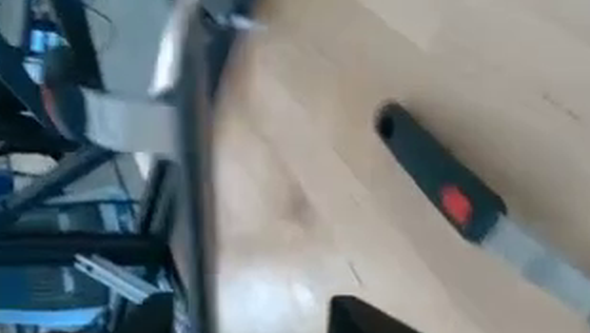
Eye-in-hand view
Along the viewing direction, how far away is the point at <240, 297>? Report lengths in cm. 56.8 cm
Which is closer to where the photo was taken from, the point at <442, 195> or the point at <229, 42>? the point at <442, 195>
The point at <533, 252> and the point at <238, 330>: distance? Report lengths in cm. 32.5 cm
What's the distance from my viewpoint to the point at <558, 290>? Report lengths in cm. 29.6 cm
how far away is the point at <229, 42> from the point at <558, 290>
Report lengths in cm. 40.6 cm
